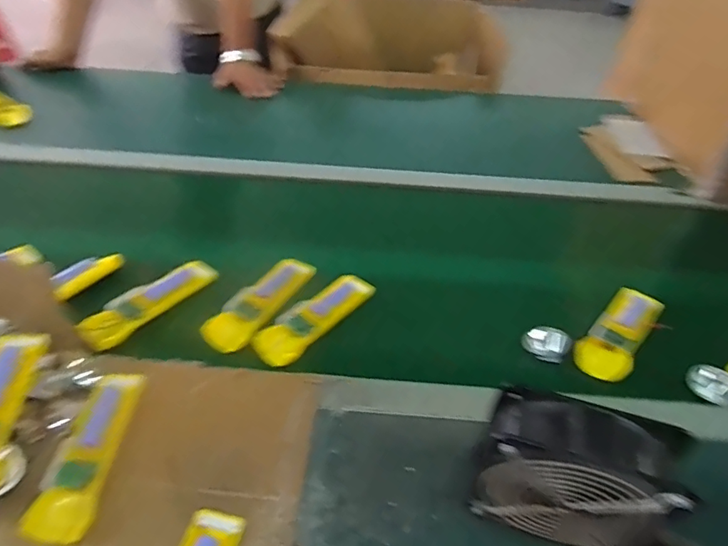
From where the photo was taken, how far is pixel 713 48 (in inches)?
38.86

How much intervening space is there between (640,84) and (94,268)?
3.919 ft

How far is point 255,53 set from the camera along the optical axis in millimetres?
1088

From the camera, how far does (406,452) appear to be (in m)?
0.498

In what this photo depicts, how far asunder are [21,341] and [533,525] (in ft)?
1.635

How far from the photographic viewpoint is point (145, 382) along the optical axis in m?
0.517

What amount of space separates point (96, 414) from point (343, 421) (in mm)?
235

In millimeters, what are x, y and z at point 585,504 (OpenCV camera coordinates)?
(170, 177, 376)

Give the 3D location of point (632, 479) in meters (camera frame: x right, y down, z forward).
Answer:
(0.190, 0.147, 0.347)

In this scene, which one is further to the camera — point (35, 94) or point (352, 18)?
point (352, 18)

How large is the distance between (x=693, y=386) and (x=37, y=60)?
1.281m

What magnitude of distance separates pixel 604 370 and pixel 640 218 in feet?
1.083

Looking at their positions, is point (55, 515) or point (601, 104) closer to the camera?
point (55, 515)

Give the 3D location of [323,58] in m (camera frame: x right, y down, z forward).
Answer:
(-0.096, -0.515, 1.207)

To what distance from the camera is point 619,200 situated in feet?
2.451

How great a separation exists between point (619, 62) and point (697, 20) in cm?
23.6

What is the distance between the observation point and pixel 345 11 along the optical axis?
114.4 centimetres

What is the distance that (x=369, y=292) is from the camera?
63.8cm

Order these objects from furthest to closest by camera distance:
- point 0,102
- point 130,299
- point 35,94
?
point 35,94
point 0,102
point 130,299

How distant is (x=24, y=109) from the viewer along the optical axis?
2.962 feet

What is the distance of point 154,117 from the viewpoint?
1.097m

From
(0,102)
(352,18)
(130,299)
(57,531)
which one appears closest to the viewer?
(57,531)

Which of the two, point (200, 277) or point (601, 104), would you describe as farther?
point (601, 104)
